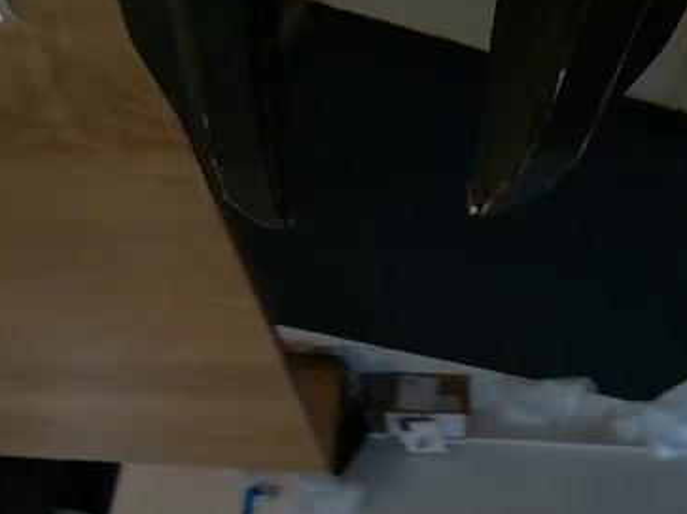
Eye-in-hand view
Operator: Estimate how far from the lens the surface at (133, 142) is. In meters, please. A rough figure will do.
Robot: 0.23 m
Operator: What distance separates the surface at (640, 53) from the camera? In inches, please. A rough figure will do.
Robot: 3 in
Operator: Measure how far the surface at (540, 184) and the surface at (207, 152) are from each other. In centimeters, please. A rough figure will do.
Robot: 4 cm
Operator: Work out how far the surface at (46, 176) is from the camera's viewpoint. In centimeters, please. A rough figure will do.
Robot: 25 cm
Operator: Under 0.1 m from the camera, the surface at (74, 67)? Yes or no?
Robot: no
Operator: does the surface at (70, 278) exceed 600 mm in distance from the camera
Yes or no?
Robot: no
